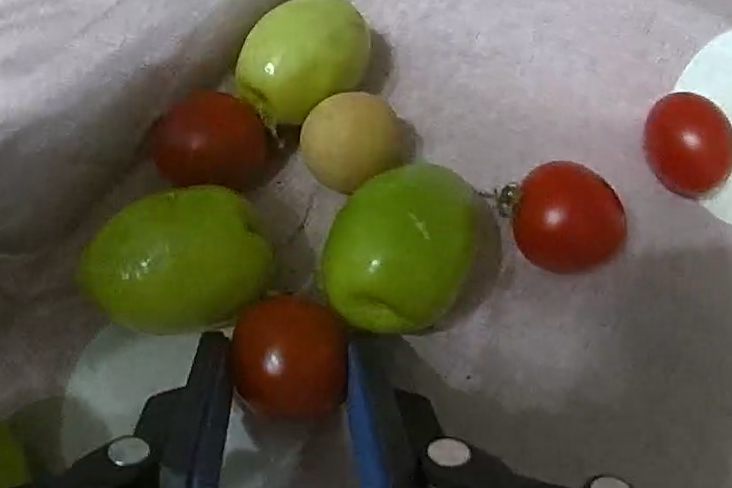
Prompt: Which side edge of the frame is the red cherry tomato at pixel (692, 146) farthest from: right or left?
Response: left

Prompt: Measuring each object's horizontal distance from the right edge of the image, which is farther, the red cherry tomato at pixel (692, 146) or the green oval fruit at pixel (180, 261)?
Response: the green oval fruit

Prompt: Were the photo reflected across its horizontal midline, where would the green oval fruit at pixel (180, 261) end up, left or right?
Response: left

